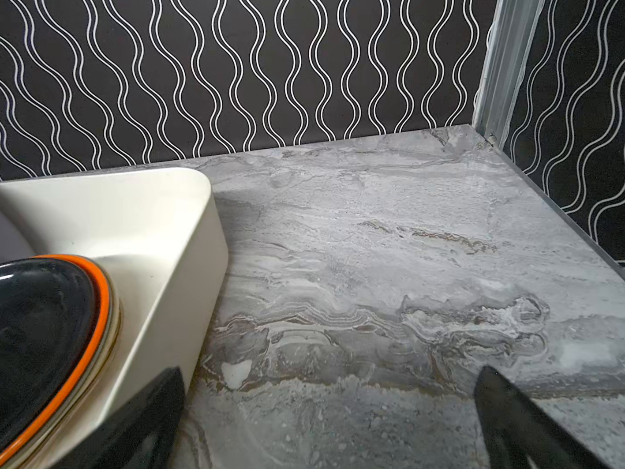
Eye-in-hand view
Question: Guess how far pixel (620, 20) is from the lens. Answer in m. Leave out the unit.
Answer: 0.24

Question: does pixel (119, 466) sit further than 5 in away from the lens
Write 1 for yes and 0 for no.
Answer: 0

